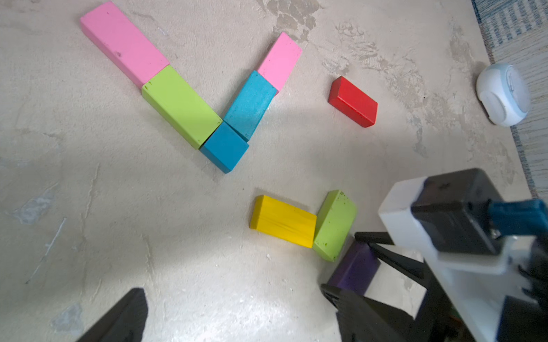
Q1. Distance, the spot at (464, 104) to the spot at (164, 336)?
1) 22 in 2) 36 in 3) 61 in 4) 103 in
A1. 1

Q2. Distance, the spot at (211, 173) to the spot at (267, 83)?
1) 7 in 2) 4 in
A2. 2

Q3. Distance, the spot at (254, 84) to the spot at (187, 244)?
1) 9 in 2) 14 in 3) 4 in 4) 6 in
A3. 4

Q4. Along the viewing direction, how far away is the spot at (164, 336)?
1) 3 in 2) 6 in
A4. 2

Q5. Looking at this photo, what's the depth of the spot at (187, 244)?
1) 7 in 2) 2 in 3) 1 in 4) 4 in
A5. 1

